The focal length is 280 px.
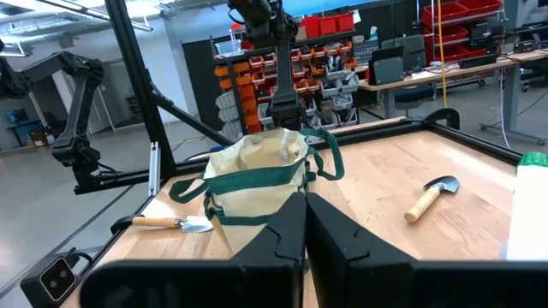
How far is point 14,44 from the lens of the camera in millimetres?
4479

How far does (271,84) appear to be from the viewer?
264.6 cm

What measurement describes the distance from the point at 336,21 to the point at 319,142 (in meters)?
1.809

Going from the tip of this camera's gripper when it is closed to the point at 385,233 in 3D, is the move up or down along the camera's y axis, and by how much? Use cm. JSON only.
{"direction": "down", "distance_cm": 8.7}

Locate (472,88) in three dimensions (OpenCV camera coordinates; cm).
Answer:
(352.0, -120.1, 489.2)

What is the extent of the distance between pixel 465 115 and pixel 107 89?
5.685 meters

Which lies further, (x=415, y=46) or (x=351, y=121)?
(x=415, y=46)

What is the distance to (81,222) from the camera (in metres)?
2.635

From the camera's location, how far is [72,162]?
756 mm

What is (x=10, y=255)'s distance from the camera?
7.497 feet

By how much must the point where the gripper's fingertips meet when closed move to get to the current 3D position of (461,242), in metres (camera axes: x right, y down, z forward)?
(0.214, 0.087, 0.222)

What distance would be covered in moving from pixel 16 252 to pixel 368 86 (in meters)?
3.262

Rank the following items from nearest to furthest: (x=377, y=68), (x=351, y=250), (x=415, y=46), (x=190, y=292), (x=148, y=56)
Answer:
1. (x=190, y=292)
2. (x=351, y=250)
3. (x=377, y=68)
4. (x=415, y=46)
5. (x=148, y=56)

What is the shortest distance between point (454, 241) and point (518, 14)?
522.3 cm

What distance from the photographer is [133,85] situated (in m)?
0.693

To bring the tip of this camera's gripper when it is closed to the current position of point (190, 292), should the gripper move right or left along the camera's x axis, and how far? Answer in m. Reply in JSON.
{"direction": "left", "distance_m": 0.022}

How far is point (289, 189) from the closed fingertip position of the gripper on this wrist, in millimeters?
180

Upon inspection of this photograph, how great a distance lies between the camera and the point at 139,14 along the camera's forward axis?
187.64 inches

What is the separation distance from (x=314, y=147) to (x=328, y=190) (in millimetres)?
253

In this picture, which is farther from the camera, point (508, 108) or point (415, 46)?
point (415, 46)

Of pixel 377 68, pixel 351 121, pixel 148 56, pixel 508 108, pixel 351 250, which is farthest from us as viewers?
pixel 148 56

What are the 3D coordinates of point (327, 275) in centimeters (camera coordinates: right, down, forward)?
(1.4, 3.2, 7.3)

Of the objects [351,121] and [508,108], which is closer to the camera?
[351,121]

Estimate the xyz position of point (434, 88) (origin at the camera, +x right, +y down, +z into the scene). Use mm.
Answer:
(1758, -742, 3029)

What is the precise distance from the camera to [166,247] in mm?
446

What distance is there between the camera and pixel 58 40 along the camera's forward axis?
190.40 inches

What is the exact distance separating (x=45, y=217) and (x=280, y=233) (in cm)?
383.5
